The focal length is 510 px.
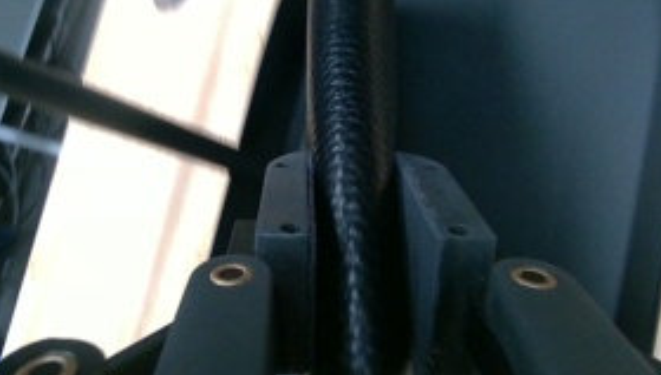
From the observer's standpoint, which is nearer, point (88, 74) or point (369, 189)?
point (369, 189)

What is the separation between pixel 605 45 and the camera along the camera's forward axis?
174 millimetres

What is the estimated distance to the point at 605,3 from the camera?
0.579ft

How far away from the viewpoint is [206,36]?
29.6 centimetres

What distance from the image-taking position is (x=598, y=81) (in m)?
0.17

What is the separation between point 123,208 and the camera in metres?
0.31

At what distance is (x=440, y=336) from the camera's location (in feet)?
0.27

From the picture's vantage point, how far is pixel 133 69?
333 millimetres

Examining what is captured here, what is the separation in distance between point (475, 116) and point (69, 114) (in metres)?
0.14

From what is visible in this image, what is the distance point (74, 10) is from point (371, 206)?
5.372ft

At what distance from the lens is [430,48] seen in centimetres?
21.1

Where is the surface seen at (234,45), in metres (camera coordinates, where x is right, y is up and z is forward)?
(-0.054, 0.080, 0.281)

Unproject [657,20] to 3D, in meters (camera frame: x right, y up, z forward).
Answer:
(0.104, 0.054, 0.167)

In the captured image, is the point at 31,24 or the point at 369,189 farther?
the point at 31,24

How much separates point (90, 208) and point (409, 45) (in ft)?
0.77

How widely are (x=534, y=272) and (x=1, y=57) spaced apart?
0.431 ft

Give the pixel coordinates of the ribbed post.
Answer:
(350,60)

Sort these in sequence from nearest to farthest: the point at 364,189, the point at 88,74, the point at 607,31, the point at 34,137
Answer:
the point at 364,189, the point at 607,31, the point at 88,74, the point at 34,137
